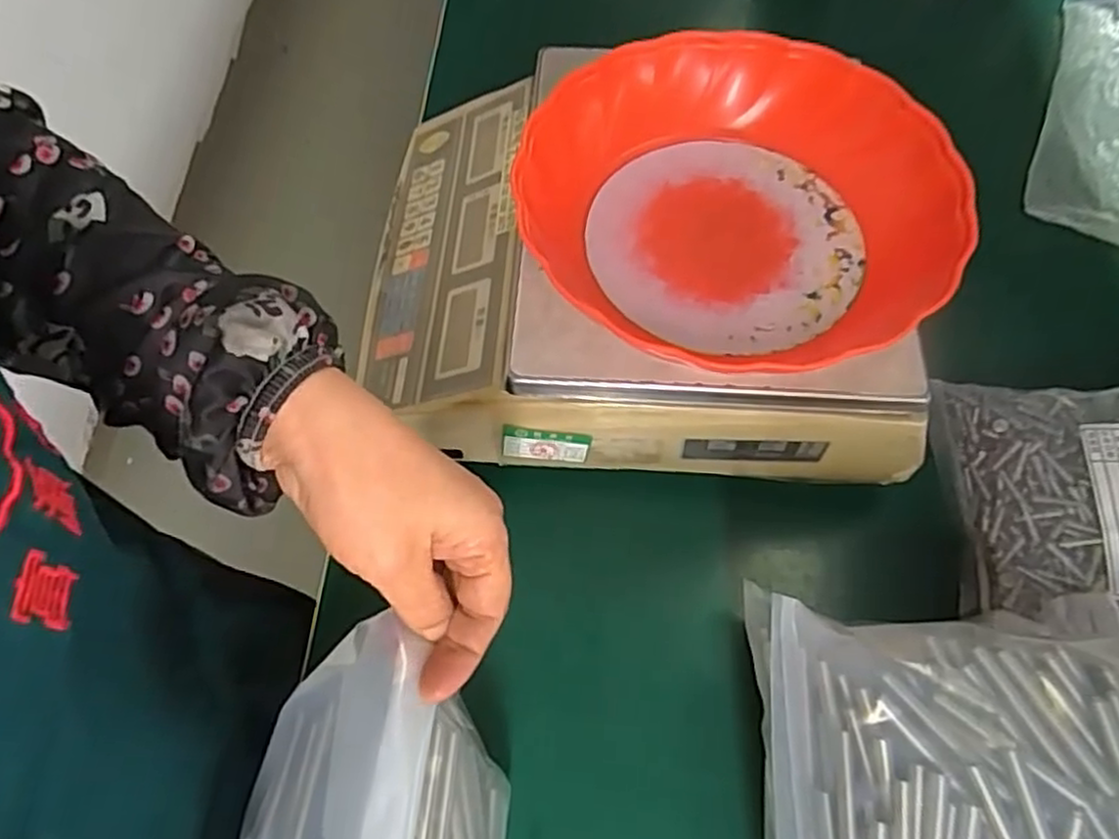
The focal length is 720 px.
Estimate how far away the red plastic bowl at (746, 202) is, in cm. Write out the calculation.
Edges: (513, 202), (975, 202)
Physical span ≈ 23.3 cm
Span in pixels = 975 − 513 = 462 px
Depth = focal length × physical span ÷ span in pixels = 720 × 23.3 ÷ 462 = 36.3 cm
